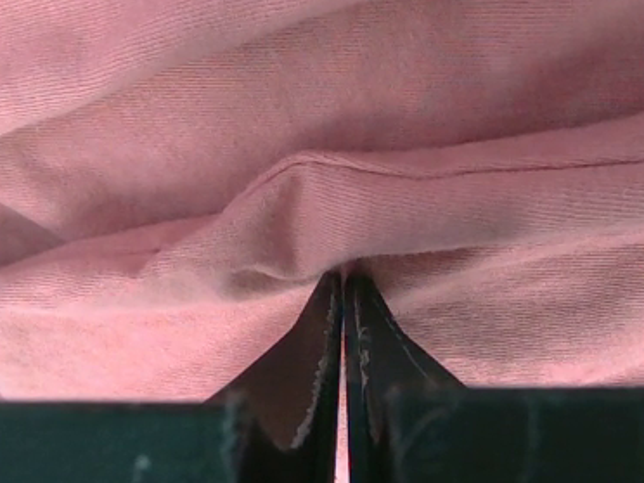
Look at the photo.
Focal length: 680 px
<question>Is the separation between the spot at pixel (87, 199) and the camera under 80 mm? Yes or no?</question>
<answer>no</answer>
<question>If I'm looking through this camera, how far away is the spot at pixel (347, 215)? Tell me briefly.</question>
<answer>About 124 mm.</answer>
<question>Estimate the distance that separates the spot at pixel (355, 293) and the spot at pixel (530, 222). Tell me briefly.</question>
<answer>My estimate is 36 mm.</answer>
<question>How far does the spot at pixel (283, 186) lie from the point of view of this shot? Tell me briefly.</question>
<answer>It's 128 mm away.</answer>
<question>Compare the spot at pixel (78, 267) with the spot at pixel (530, 222): which one is closer to the camera? Tell me briefly.</question>
<answer>The spot at pixel (530, 222) sits closer.</answer>
<question>What's the distance between the spot at pixel (283, 186) and the spot at pixel (347, 215)? Tell me briefly.</question>
<answer>The distance is about 14 mm.</answer>
<question>Guess how far the spot at pixel (355, 293) is from the lens. Tell me briefly.</question>
<answer>Somewhere near 132 mm.</answer>
<question>Tell me the distance from the viewpoint to the spot at pixel (528, 328). Tell me briefly.</question>
<answer>It's roughly 138 mm from the lens.</answer>
